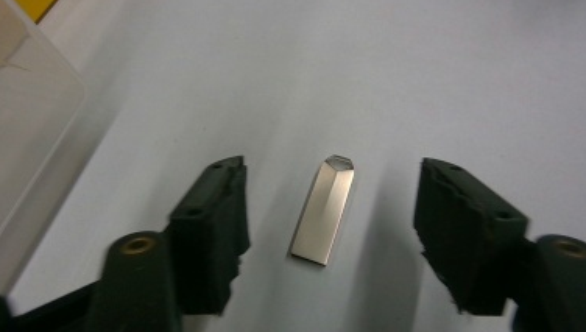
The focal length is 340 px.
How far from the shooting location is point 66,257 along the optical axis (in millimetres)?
116

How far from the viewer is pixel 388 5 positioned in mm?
160

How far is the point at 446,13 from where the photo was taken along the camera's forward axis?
0.511ft

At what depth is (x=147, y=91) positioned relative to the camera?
146 millimetres

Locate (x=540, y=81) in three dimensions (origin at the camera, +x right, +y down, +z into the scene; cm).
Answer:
(10.2, -3.5, 13.7)

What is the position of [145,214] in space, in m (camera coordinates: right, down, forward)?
(-0.053, 0.017, 0.122)

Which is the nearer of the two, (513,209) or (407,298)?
(513,209)

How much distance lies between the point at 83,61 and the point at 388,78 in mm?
136

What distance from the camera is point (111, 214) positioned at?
12.2cm

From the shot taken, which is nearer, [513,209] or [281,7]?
[513,209]

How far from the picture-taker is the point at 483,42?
0.15m

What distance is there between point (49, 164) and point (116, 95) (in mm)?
37

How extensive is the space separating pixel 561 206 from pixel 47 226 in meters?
0.18

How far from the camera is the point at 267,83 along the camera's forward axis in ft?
0.47

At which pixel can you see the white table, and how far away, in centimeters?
(454, 70), 14.1 centimeters

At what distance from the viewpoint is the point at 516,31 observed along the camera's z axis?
0.489 feet

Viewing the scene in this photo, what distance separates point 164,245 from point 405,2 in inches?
6.08

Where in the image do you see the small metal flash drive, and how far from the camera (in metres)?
[323,208], 0.117 metres
